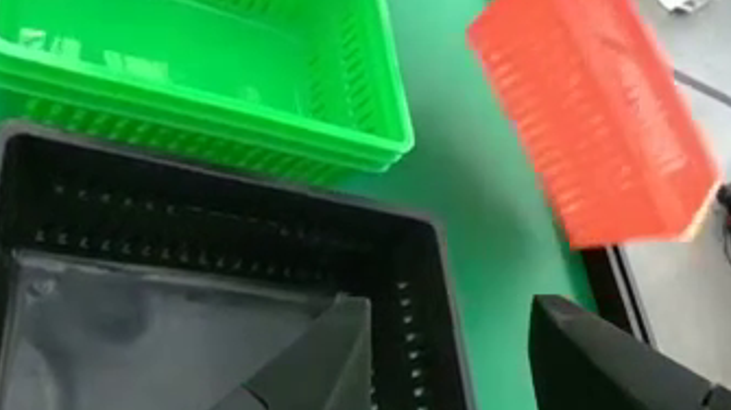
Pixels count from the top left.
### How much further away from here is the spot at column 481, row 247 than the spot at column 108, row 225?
Roughly 14.5 centimeters.

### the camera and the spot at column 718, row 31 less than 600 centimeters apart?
yes

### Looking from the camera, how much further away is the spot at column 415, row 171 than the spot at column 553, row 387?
The gap is 28.3 centimeters.

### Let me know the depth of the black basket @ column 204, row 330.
Looks like 25.8 centimeters.

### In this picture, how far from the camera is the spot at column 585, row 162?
Somewhere near 34.1 centimeters.

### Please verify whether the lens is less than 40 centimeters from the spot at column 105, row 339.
yes

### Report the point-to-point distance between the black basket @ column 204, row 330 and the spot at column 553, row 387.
My estimate is 18.6 centimeters.

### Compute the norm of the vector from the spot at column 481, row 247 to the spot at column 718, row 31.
approx 339.0 centimeters

